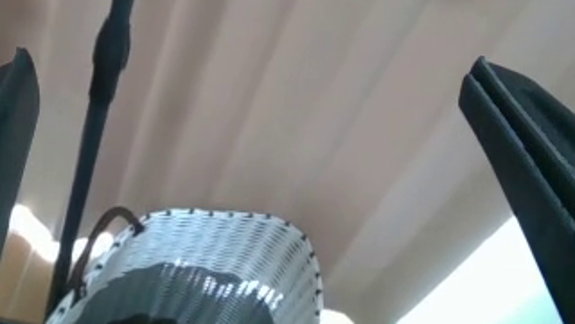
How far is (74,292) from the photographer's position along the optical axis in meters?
0.72

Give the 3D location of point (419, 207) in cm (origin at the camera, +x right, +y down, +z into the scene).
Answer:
(24.6, 8.4, 116.0)

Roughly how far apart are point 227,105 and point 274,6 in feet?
0.69

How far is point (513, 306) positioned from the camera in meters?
1.05

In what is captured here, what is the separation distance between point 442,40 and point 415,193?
34.0cm

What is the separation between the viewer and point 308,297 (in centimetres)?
87.3

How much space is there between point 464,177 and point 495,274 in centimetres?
17.6

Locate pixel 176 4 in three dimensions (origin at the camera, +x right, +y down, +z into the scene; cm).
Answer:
(-16.2, -23.1, 83.5)

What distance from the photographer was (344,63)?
0.93 meters

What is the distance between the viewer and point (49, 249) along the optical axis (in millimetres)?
1205

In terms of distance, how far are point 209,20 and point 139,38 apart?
0.12 meters

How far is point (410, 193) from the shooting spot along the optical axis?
3.704 feet

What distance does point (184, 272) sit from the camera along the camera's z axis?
3.268 feet

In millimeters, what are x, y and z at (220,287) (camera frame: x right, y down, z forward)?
(-116, 210, 1012)

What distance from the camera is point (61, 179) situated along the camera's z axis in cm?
113.5

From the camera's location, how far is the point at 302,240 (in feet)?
3.03

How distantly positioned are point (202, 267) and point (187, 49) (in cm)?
36.1

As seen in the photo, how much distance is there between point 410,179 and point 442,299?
10.49 inches
